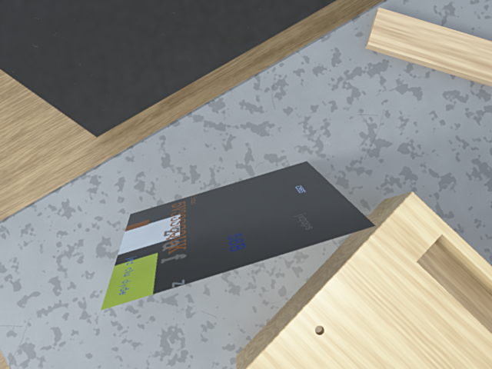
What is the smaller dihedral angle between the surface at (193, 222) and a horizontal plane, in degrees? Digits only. 67
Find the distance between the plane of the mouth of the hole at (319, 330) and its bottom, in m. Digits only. 0.008
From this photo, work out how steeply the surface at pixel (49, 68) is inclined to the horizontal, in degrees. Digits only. 90
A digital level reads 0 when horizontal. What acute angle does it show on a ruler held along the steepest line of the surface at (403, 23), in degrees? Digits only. 0
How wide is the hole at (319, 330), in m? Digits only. 0.005
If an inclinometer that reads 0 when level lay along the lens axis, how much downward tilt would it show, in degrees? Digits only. 84
